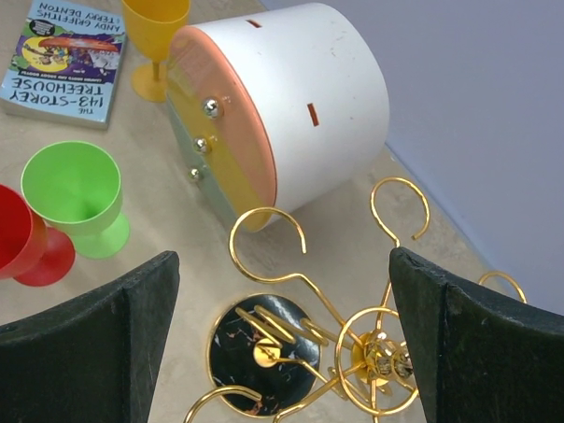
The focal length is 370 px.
<question>Range to point 410,373? Give it in cm. Leave out the unit.</question>
<answer>20.7</answer>
<question>Which one is more in the foreground, point 68,244 or point 455,258?</question>
<answer>point 68,244</answer>
<question>Where along the depth axis is point 418,83, counting from the camera? Give it in cm. Leave out the unit.</question>
<answer>59.2</answer>
<question>Point 115,68 is less than 35 centimetres from camera, true?</question>
<answer>No.</answer>
